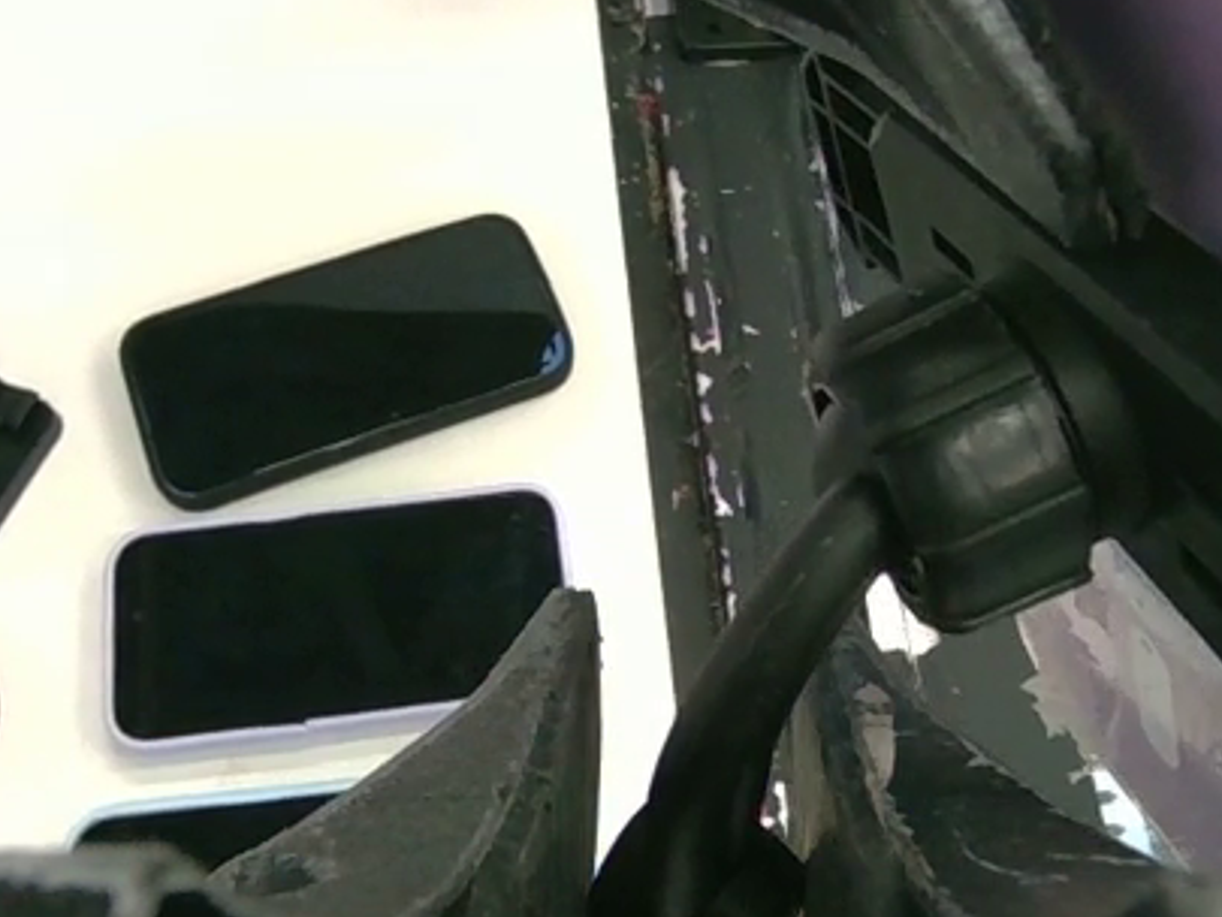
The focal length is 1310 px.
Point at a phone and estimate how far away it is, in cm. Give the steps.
Location: (294, 375)
Endpoints: (141, 425), (550, 289)
Size in pixels = √((550 − 141)² + (425 − 289)²) = 431 px
True size ≈ 15.0 cm
Depth = focal length × true size ÷ size in pixels = 1310 × 15.0 ÷ 431 = 45.6 cm
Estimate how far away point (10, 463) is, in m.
0.439
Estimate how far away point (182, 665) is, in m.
0.415
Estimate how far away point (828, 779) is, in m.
0.105
